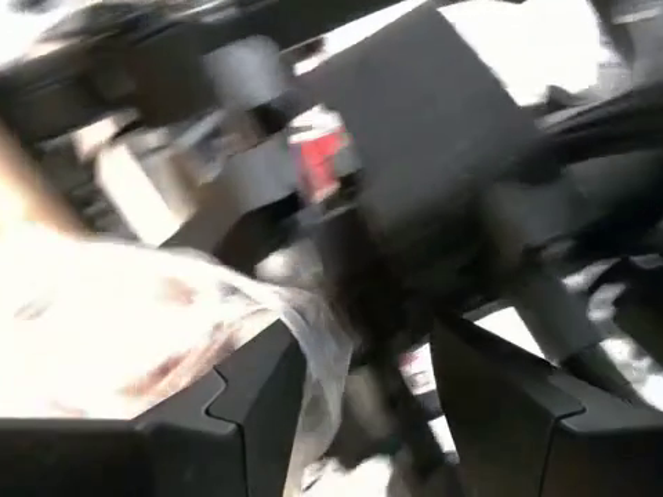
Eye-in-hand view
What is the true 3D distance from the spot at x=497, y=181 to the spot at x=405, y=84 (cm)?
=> 2.2 centimetres
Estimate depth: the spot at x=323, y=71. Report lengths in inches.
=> 3.1 inches
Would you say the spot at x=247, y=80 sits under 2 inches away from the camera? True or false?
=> False
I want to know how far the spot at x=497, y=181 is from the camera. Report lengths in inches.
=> 2.7 inches
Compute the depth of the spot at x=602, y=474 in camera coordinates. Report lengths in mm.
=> 51 millimetres
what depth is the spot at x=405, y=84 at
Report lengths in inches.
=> 2.9 inches
